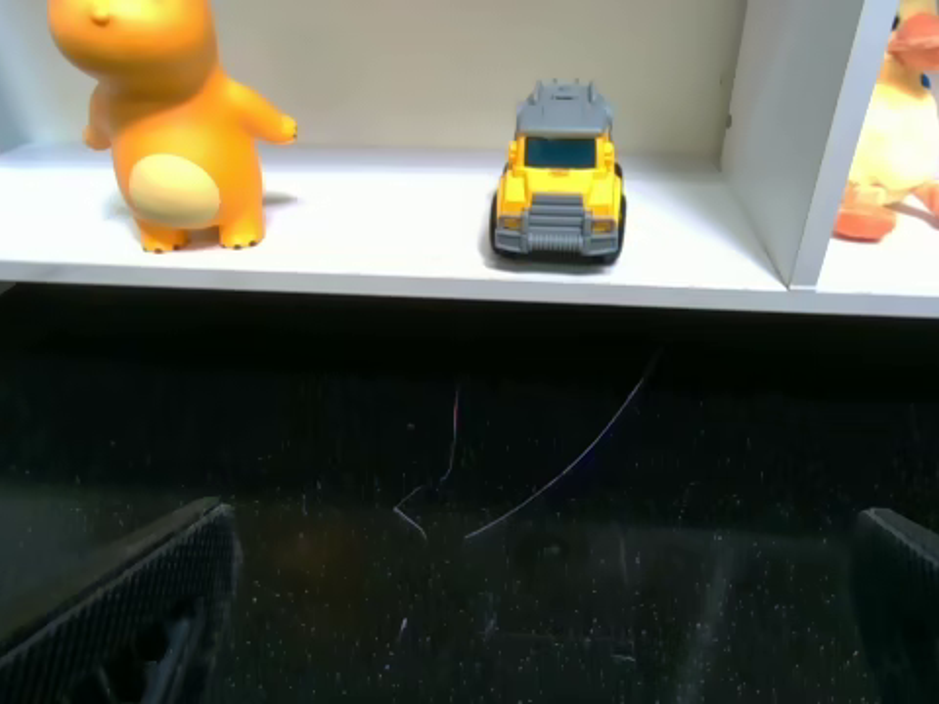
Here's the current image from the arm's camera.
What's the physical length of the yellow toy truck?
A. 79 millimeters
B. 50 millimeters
A
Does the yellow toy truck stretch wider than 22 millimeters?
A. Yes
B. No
A
